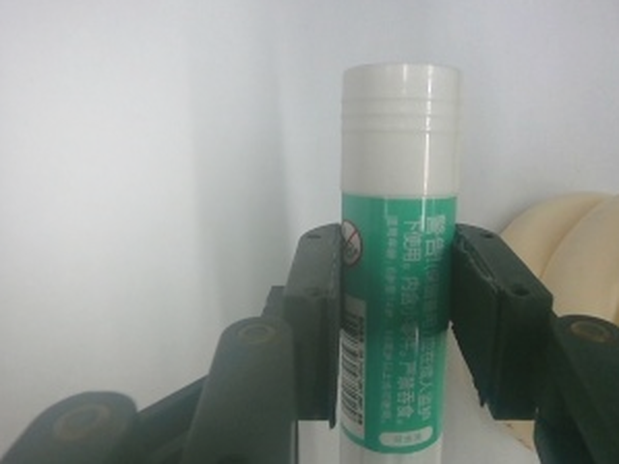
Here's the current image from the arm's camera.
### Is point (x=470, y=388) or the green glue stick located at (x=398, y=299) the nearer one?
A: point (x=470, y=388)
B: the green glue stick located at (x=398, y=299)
B

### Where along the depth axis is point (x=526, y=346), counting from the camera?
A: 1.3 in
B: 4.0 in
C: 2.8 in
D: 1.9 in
C

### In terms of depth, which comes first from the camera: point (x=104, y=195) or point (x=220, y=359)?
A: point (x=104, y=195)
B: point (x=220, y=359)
B

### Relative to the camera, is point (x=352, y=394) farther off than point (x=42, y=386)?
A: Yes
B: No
B

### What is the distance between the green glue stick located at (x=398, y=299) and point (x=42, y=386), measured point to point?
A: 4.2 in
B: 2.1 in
A

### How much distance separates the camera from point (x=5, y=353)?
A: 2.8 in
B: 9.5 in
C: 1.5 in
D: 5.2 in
D

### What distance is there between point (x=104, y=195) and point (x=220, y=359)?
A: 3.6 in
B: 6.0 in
A

